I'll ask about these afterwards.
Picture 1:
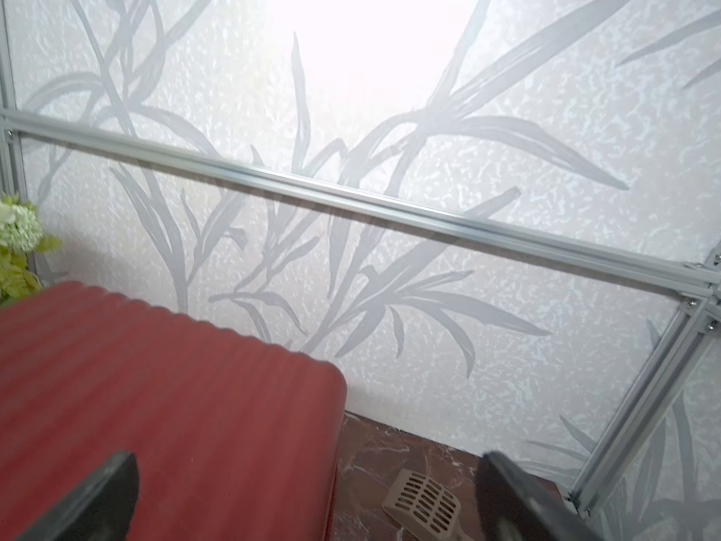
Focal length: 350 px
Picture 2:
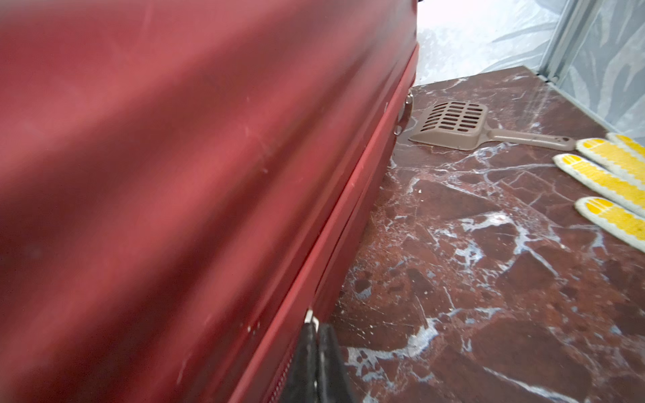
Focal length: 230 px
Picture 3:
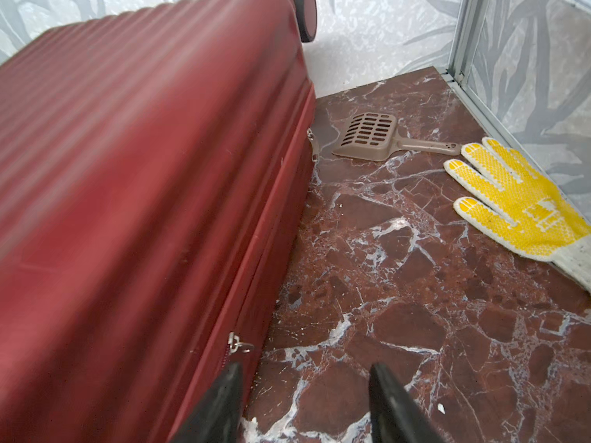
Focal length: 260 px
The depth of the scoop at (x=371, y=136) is 0.43 m.
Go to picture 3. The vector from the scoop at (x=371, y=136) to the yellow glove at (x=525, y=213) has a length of 0.23 m.
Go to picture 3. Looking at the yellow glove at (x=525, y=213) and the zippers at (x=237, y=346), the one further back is the yellow glove.
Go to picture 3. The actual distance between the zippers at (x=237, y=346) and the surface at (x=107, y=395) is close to 0.09 m.
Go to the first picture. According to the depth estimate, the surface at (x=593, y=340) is 0.63 m from the camera.
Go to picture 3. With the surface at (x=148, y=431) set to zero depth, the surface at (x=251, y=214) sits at 0.07 m.
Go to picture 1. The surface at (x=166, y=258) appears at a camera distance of 0.65 m.
